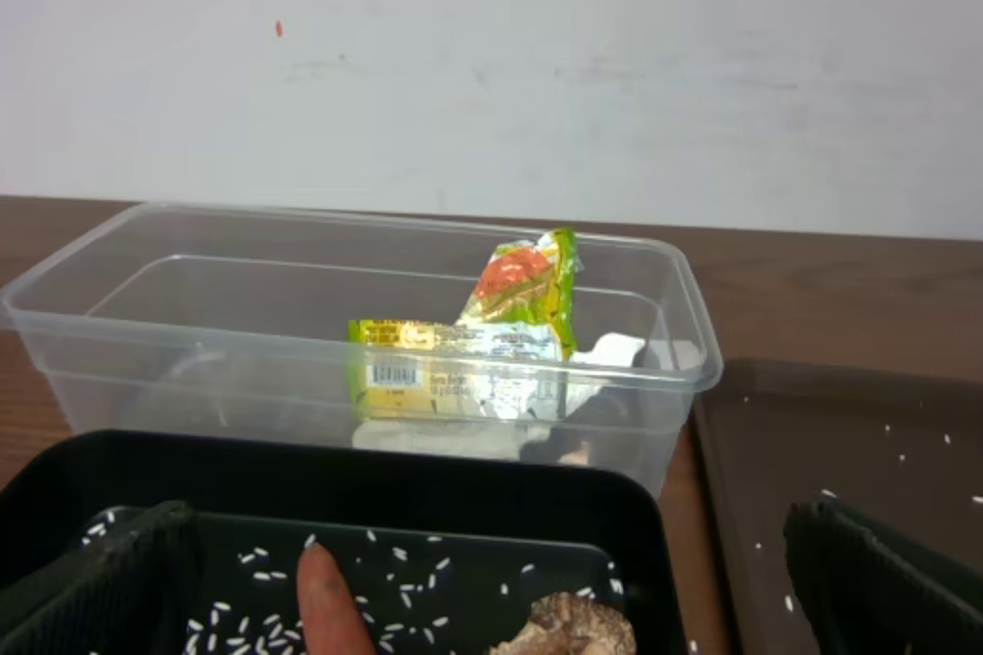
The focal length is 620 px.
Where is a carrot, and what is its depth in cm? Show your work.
Pixel: (338, 625)
Edge pixels: (302, 616), (351, 596)
Span in the image = √((351 − 302)² + (616 − 596)²) = 53 px
Actual span ≈ 1.9 cm
Distance = focal length × actual span / span in the image = 620 × 1.9 / 53 = 22.2 cm
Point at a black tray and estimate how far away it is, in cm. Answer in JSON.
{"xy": [490, 515], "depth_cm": 28.4}
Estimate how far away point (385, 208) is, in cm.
61.9
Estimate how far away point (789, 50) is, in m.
0.536
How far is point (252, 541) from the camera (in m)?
0.279
